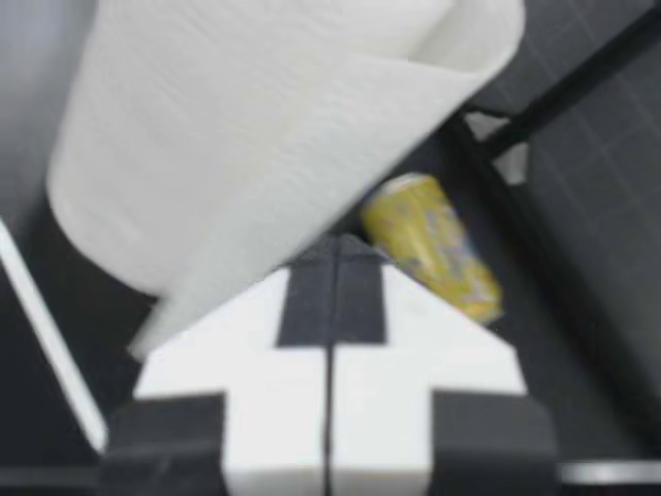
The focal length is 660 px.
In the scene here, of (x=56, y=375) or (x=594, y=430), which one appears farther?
(x=594, y=430)

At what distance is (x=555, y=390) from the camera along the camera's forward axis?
566 mm

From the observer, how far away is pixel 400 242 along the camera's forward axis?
490 millimetres

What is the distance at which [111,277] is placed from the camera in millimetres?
409

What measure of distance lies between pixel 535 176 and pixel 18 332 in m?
0.49

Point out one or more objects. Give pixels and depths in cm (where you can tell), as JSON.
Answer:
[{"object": "yellow can", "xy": [434, 249], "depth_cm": 48.2}, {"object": "roll", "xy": [239, 135]}]

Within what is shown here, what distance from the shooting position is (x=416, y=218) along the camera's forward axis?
490mm

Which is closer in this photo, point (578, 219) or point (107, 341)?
point (107, 341)

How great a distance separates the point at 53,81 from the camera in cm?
45.0

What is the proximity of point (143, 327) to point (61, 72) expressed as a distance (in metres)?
0.19

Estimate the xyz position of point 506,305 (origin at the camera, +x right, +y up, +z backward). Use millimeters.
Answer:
(158, -42, -582)

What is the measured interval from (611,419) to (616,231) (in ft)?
0.55

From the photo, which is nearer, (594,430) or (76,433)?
(76,433)

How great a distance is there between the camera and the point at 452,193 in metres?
0.61

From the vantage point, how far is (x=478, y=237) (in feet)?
1.98

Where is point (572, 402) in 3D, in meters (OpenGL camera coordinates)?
(0.213, -0.126, -0.570)

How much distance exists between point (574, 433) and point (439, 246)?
0.699 feet

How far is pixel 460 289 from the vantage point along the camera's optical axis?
0.48 metres
